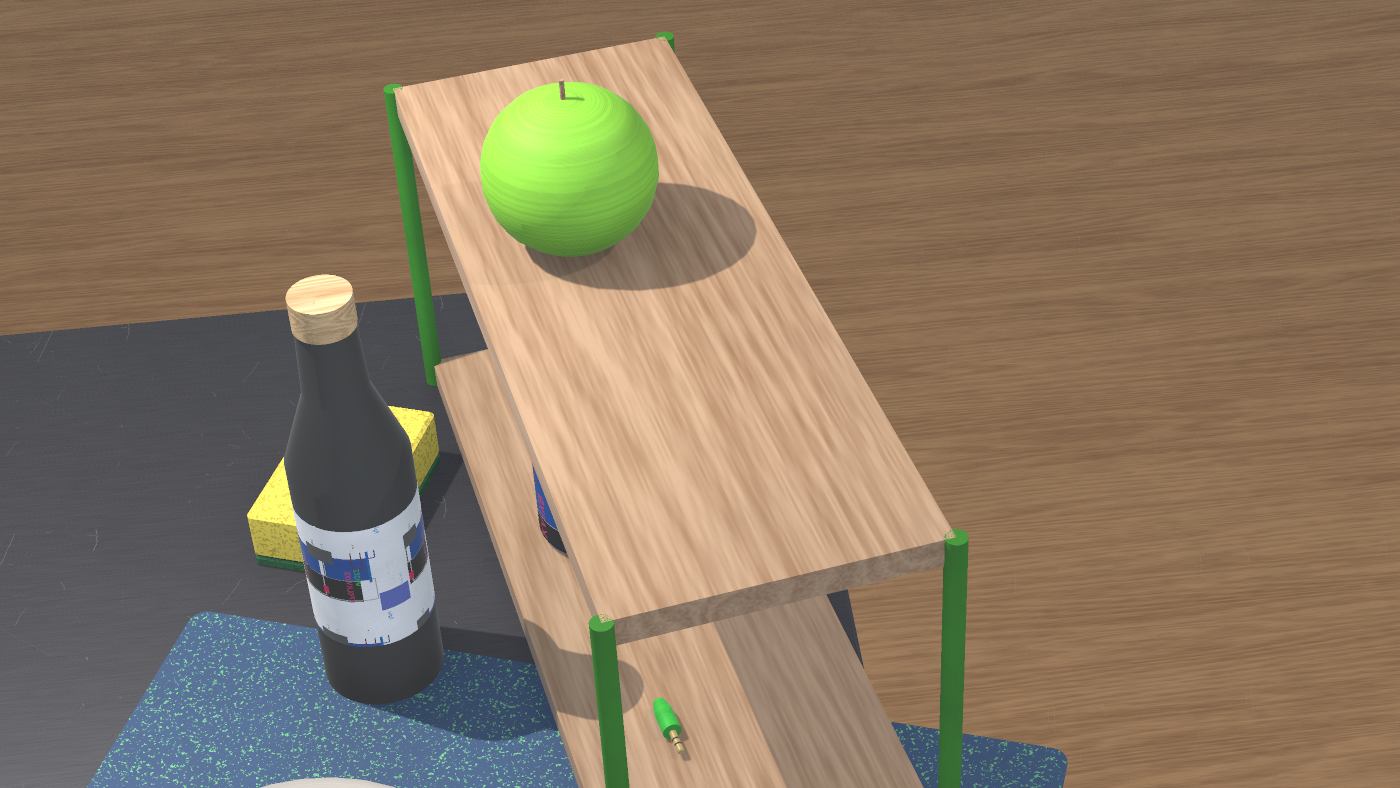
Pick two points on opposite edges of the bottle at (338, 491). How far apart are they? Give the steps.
True span: about 5.9 cm
Opposite edges: (291, 501), (415, 477)
Apparent span = sqrt((415 - 291)^2 + (501 - 477)^2) = 126 px
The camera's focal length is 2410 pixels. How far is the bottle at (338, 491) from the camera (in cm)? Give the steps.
Depth = focal length * true span / apparent span = 2410 * 5.9 / 126 = 112.8 cm
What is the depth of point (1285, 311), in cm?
292.6
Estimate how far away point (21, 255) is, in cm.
314.3
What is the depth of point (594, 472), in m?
1.026
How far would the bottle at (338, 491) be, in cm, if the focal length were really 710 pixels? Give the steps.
Depth = focal length * true span / apparent span = 710 * 5.9 / 126 = 33.2 cm
